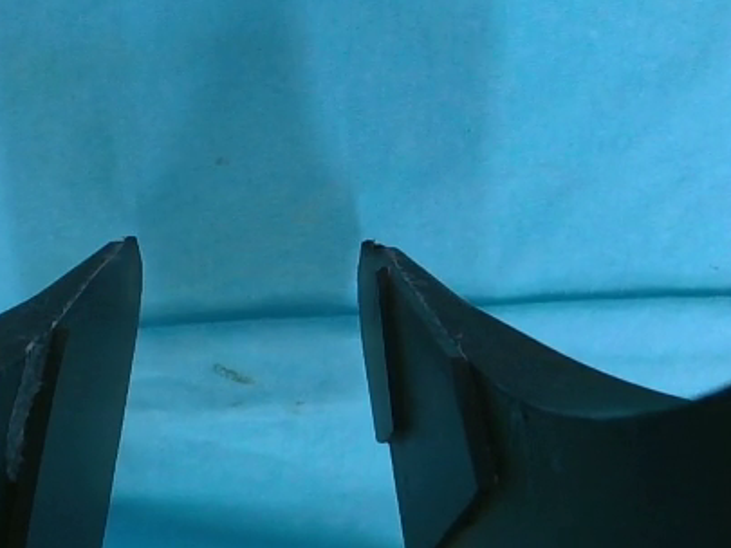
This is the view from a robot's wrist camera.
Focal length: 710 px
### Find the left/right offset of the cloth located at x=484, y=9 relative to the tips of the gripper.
right 5.0 cm

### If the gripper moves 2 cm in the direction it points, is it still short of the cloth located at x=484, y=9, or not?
yes

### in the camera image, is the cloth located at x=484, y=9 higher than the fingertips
yes

